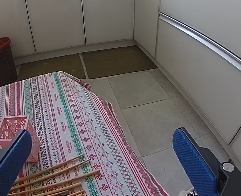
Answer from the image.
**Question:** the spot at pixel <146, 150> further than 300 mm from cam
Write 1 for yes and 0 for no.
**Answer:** 1

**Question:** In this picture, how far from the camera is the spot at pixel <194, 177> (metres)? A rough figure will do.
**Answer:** Approx. 0.09 m

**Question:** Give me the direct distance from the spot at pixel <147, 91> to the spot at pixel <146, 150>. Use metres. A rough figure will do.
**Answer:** Approx. 0.41 m

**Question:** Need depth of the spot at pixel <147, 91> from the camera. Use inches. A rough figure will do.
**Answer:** Approx. 41 in

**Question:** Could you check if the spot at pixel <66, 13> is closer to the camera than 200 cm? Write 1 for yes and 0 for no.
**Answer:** 1

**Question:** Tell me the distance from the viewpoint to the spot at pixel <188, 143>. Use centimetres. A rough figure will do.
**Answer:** Approx. 10 cm

